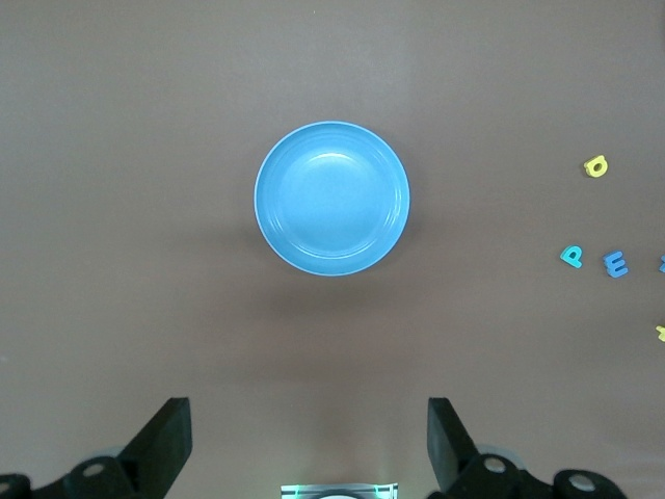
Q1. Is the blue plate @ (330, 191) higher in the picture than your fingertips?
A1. yes

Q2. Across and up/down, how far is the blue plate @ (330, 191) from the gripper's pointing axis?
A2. right by 0.3 cm, up by 11.1 cm

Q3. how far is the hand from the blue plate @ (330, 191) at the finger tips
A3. ~38.9 cm

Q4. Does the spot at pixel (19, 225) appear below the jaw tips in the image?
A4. no

